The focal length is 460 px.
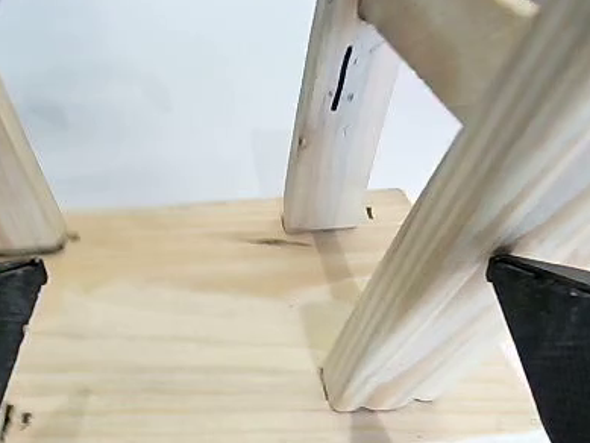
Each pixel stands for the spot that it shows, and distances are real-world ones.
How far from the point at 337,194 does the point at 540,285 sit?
143 mm

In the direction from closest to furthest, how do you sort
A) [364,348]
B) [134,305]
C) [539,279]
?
[539,279] < [364,348] < [134,305]

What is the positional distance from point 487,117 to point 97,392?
0.485 ft

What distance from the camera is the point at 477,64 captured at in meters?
0.098

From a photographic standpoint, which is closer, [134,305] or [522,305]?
[522,305]

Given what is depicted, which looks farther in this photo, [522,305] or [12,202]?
[12,202]

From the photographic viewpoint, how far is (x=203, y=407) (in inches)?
6.15

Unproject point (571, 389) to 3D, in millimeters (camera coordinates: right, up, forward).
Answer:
(45, -27, 78)

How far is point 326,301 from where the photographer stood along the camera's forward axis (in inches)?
7.93

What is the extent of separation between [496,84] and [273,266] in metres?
0.144

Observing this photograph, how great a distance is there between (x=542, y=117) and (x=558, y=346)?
0.125 ft

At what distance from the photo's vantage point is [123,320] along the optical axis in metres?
0.182

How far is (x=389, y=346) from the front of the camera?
0.426 feet

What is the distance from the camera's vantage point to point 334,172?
21.4 cm

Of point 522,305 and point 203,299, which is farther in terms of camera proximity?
point 203,299

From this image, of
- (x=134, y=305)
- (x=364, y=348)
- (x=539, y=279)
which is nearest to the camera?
(x=539, y=279)

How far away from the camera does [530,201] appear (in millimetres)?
91

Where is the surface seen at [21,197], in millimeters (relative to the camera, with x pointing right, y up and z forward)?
(-116, 10, 188)

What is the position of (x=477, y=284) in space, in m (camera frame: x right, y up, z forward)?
(0.042, -0.015, 0.111)

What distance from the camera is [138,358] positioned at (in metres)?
0.168

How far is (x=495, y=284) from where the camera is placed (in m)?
0.096

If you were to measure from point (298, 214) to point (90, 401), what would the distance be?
124mm

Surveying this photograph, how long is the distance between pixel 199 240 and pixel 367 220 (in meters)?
0.089
